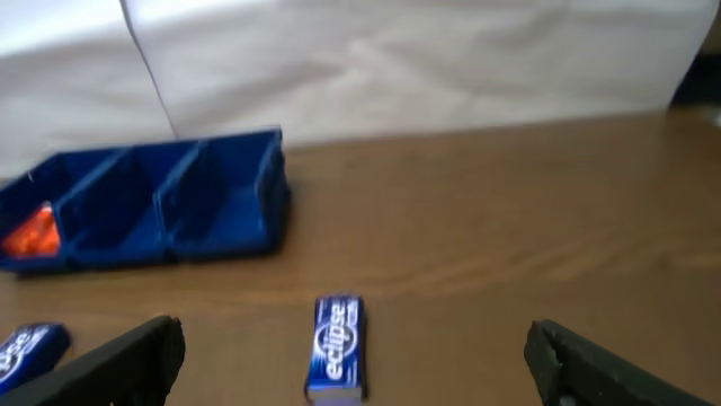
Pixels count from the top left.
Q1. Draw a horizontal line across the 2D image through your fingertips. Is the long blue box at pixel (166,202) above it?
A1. yes

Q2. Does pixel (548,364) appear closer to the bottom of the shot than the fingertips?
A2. yes

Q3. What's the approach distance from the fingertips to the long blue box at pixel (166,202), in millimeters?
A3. 230 millimetres

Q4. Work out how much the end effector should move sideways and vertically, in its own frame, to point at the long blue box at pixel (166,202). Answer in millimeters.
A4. left by 186 millimetres, then down by 87 millimetres

